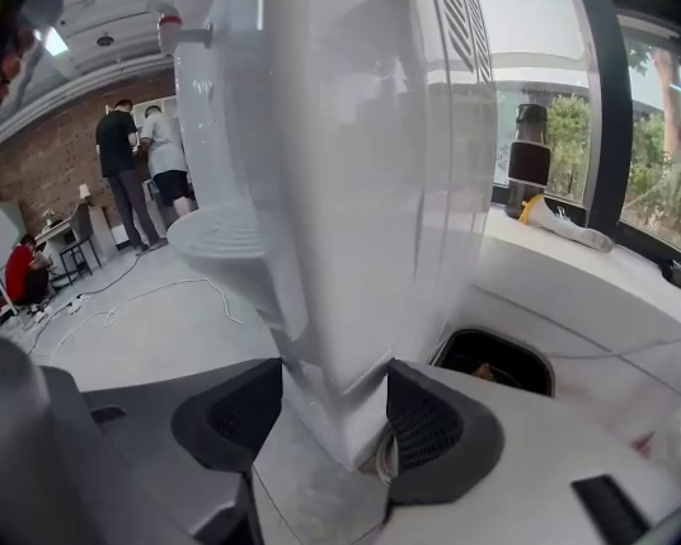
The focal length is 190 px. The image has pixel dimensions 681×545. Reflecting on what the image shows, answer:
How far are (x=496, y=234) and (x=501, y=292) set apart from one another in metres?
0.099

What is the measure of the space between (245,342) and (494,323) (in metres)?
0.695

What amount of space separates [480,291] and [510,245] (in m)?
0.096

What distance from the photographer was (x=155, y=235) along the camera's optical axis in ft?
5.305

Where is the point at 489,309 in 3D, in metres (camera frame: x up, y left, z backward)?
(-0.067, -0.270, -0.299)

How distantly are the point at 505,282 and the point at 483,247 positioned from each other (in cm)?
7.0

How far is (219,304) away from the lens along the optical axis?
76.9 cm

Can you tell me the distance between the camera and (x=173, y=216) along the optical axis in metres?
2.174

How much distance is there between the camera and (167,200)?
1.569 metres

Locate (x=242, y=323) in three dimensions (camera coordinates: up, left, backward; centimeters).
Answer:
(-19.6, 37.5, -67.3)

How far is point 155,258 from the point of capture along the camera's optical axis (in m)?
1.337

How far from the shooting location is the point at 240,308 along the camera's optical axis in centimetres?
74.9

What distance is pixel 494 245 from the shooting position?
261mm

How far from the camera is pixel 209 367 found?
50.6cm

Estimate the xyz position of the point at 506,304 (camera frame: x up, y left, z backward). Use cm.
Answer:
(-5.5, -28.4, -27.2)

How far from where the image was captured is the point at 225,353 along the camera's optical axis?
0.555m
